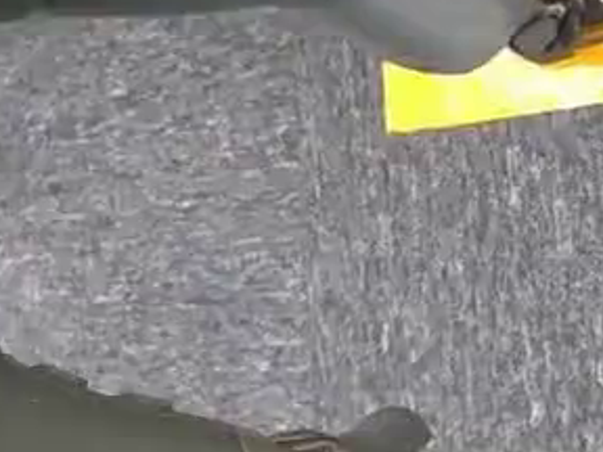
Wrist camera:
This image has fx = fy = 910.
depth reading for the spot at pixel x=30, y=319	1022mm
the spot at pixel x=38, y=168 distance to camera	1015mm
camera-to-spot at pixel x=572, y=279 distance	625mm
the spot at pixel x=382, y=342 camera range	735mm
